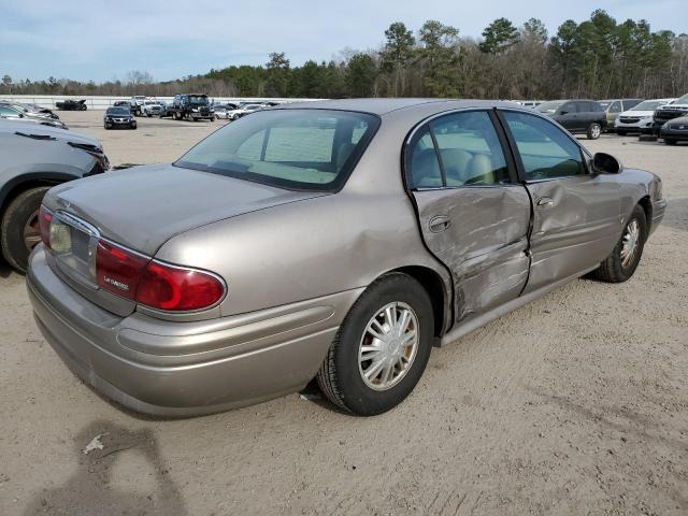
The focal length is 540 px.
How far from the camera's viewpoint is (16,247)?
4.54 metres

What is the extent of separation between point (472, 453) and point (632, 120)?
25790 millimetres

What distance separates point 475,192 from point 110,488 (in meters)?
2.29

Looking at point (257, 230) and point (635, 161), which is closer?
point (257, 230)

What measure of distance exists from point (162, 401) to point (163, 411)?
0.24ft

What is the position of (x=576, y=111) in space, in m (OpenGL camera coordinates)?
(9.78, 6.17, -22.67)

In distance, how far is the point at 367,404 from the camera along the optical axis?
2668 mm

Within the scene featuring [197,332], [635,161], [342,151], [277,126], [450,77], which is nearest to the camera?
[197,332]

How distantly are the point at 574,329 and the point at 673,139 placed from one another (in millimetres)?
19266

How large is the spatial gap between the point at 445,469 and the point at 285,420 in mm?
831

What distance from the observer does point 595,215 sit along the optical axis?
13.1ft

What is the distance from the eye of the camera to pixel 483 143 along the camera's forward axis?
10.7 ft

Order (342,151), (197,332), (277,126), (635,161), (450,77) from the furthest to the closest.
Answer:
(450,77)
(635,161)
(277,126)
(342,151)
(197,332)

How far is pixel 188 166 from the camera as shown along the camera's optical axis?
10.4ft

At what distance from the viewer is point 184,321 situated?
2.07 metres

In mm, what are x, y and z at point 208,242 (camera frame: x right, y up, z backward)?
(-520, 60, -2061)

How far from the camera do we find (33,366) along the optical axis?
3.22 meters

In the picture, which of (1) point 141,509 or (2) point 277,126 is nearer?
(1) point 141,509

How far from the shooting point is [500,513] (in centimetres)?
214

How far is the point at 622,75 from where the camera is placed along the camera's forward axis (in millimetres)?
78000

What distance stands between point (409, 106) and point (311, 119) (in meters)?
0.57

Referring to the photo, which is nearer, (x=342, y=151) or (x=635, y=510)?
(x=635, y=510)

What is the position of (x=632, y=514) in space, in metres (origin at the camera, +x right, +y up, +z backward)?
(1.15, -1.02, -2.14)
